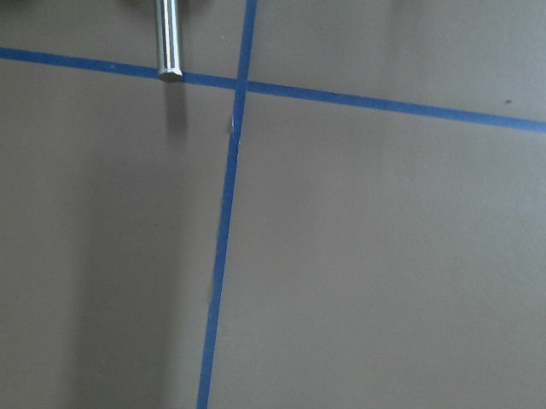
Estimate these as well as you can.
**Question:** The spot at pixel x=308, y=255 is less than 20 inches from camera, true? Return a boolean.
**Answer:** True

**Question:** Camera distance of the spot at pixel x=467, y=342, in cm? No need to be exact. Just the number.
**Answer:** 38

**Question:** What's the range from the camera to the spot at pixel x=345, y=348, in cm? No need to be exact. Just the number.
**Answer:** 37

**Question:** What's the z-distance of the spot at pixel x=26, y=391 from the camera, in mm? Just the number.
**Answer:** 355

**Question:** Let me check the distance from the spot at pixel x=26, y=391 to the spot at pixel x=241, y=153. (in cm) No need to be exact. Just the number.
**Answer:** 29

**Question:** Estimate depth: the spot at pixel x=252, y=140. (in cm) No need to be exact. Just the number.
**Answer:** 37

